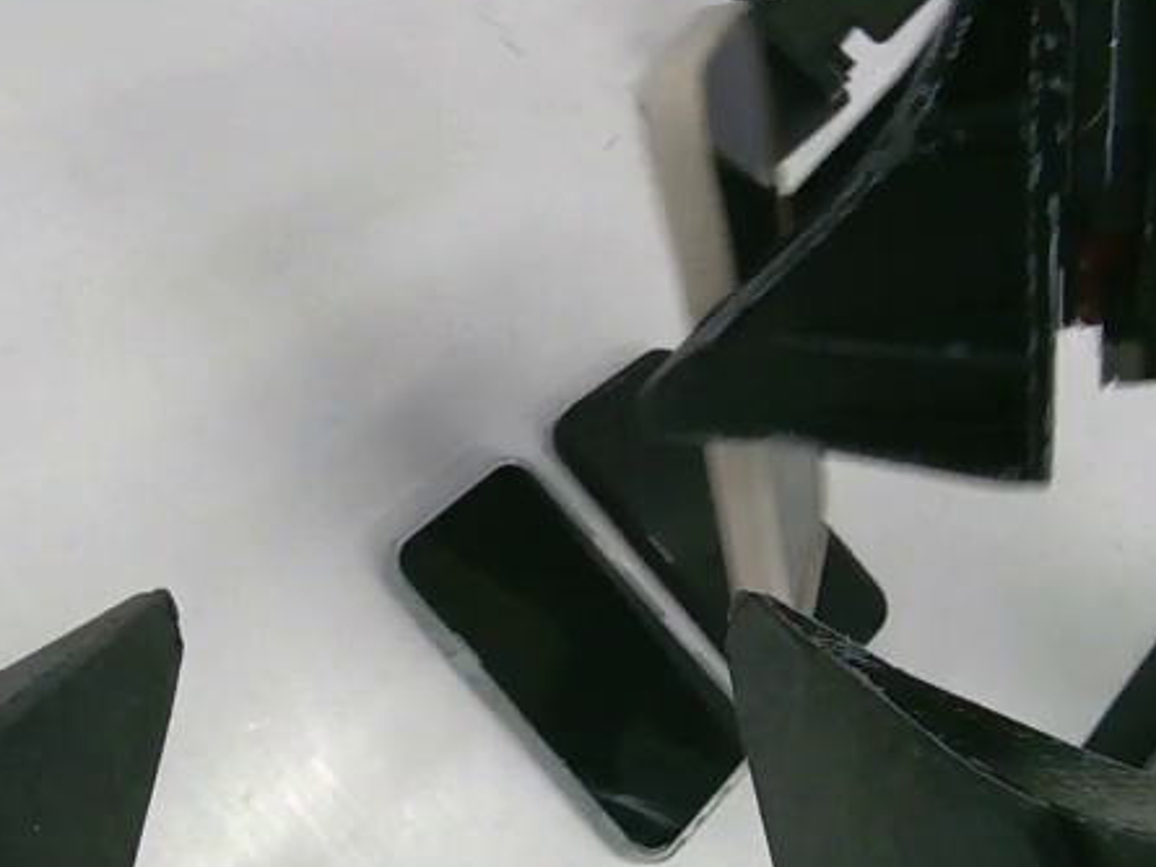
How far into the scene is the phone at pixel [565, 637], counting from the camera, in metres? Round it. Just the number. 0.38
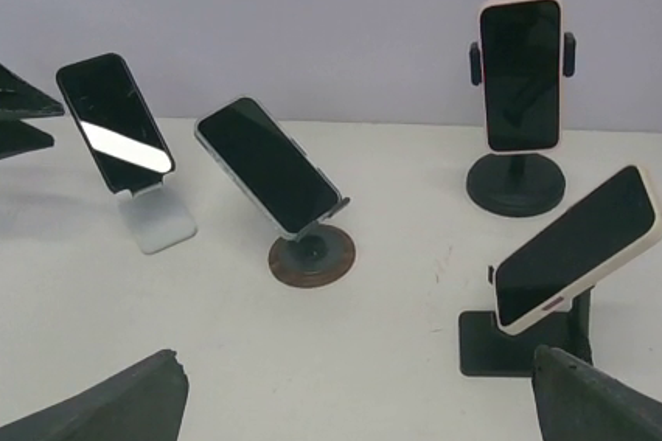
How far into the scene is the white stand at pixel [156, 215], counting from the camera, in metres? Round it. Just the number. 0.72
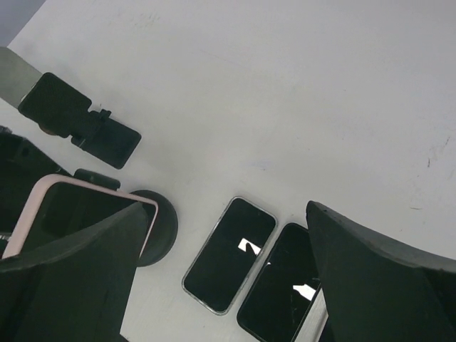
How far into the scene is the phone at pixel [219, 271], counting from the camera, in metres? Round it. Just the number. 0.37
